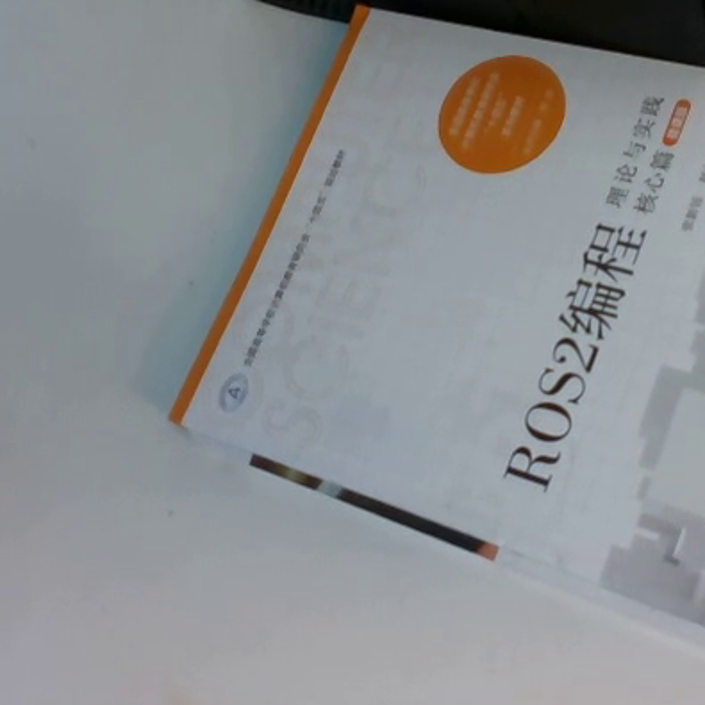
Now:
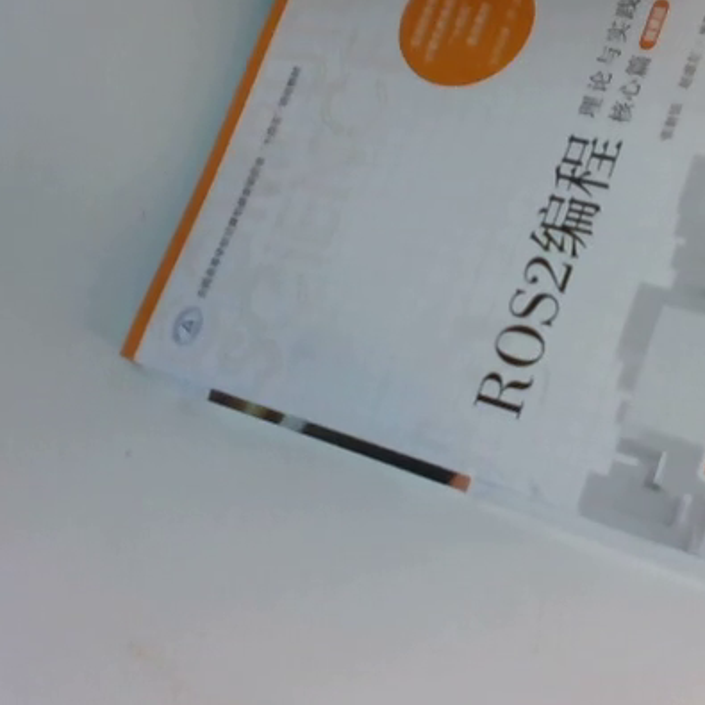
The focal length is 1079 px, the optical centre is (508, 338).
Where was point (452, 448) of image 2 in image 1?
[482, 518]
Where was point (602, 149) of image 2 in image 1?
[627, 237]
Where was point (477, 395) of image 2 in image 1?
[507, 468]
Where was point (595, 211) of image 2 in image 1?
[620, 296]
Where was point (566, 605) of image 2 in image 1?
[587, 670]
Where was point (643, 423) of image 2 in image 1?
[663, 500]
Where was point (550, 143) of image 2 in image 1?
[578, 231]
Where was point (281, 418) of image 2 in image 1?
[319, 484]
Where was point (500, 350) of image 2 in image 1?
[529, 425]
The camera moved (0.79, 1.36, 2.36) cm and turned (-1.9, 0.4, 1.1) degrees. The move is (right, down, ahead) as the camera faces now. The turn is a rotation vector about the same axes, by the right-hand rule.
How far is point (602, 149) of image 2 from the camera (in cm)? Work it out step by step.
Match in image 1: (627, 237)
Lens distortion: small
Without the rotation = (627, 237) rotated by (1.9, -0.4, -1.1) degrees = (617, 199)
Disparity in y = 199 − 149 = 50 px
Pixels from centre = 199 − 338 = -139 px
Depth = (focal length × move down − pixels from centre × move ahead) / disparity = (1079 × 1.36 − (-139) × 2.36) / 50 = (1467.44 − (-328.04)) / 50 = 1795.48 / 50 = 35.9 cm
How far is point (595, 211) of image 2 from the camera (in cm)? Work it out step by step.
Match in image 1: (620, 296)
Lens distortion: small
Without the rotation = (620, 296) rotated by (1.9, -0.4, -1.1) degrees = (611, 258)
Disparity in y = 258 − 211 = 47 px
Pixels from centre = 258 − 338 = -80 px
Depth = (focal length × move down − pixels from centre × move ahead) / disparity = (1079 × 1.36 − (-80) × 2.36) / 47 = (1467.44 − (-188.8)) / 47 = 1656.24 / 47 = 35.2 cm
